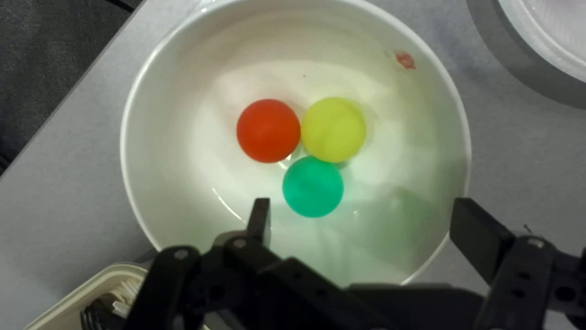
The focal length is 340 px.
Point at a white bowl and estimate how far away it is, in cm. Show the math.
Pixel: (462, 123)
Opposite edges: (120, 143), (471, 143)
Size in pixels = 471 − 120 = 351 px
Real size ≈ 17.2 cm
Distance = focal length × real size / size in pixels = 340 × 17.2 / 351 = 16.7 cm
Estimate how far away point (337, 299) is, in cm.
8.2
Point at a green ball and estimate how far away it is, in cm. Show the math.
Pixel: (313, 187)
Opposite edges: (283, 177), (341, 199)
Size in pixels = √((341 − 283)² + (199 − 177)²) = 62 px
Real size ≈ 4.0 cm
Distance = focal length × real size / size in pixels = 340 × 4.0 / 62 = 21.9 cm
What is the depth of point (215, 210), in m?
0.23
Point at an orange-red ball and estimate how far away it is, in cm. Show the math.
Pixel: (268, 131)
Opposite edges: (236, 131), (300, 131)
Size in pixels = 300 − 236 = 64 px
Real size ≈ 4.0 cm
Distance = focal length × real size / size in pixels = 340 × 4.0 / 64 = 21.2 cm
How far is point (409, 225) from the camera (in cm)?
20.3
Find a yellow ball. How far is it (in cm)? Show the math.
Pixel: (333, 129)
Opposite edges: (333, 97), (333, 163)
Size in pixels = 163 − 97 = 66 px
Real size ≈ 4.0 cm
Distance = focal length × real size / size in pixels = 340 × 4.0 / 66 = 20.6 cm
